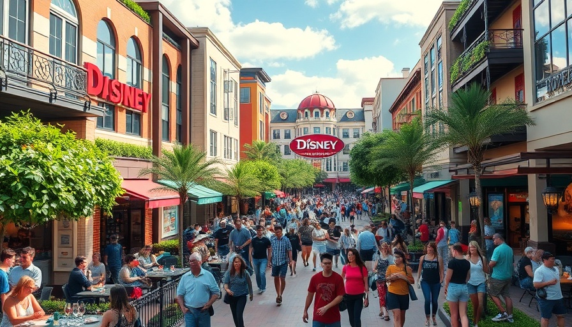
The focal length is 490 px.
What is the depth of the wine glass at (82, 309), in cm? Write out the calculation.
Edges: (81, 301), (81, 316)
Real size ≈ 24.2 cm
Size in the image = 316 - 301 = 15 px
Distance from the camera = focal length * real size / size in the image = 490 * 24.2 / 15 = 790.5 cm
